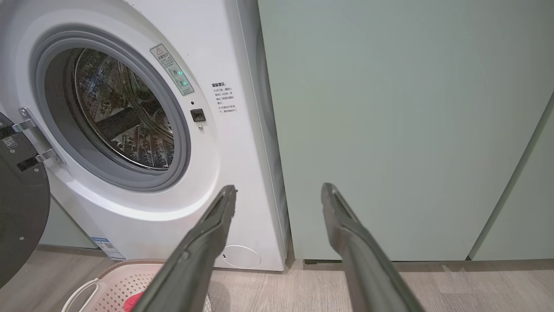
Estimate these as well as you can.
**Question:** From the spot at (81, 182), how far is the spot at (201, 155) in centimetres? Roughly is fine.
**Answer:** 36 centimetres

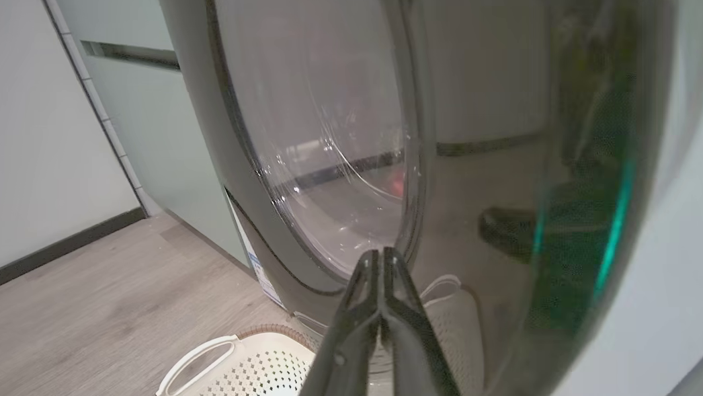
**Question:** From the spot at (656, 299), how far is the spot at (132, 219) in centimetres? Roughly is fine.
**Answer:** 129 centimetres

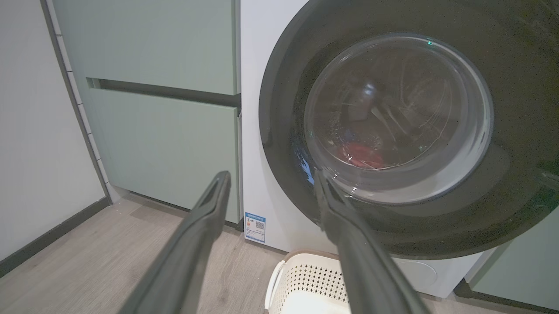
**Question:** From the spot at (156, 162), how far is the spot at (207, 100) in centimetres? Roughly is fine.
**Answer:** 32 centimetres

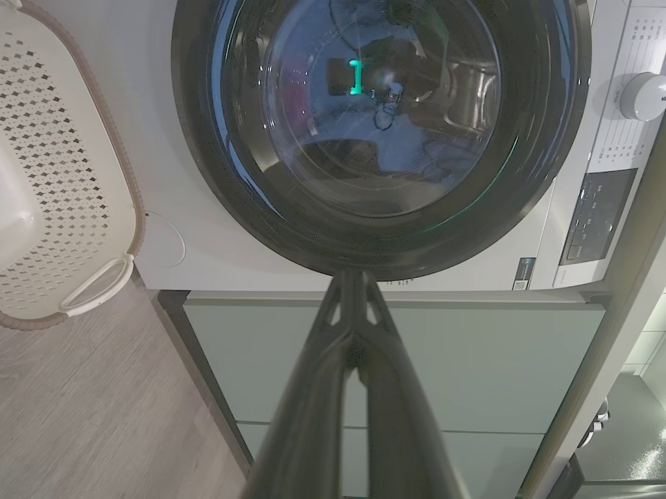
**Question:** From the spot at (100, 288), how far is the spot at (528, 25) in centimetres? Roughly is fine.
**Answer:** 57 centimetres

